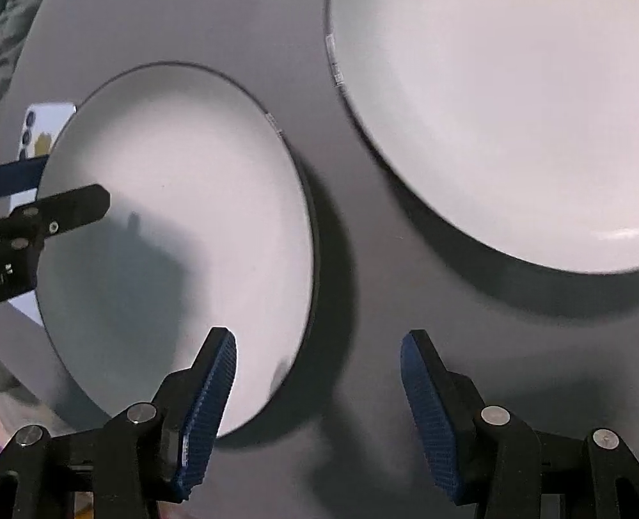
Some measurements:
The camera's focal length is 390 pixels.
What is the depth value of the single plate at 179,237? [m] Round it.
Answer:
Its depth is about 0.18m.
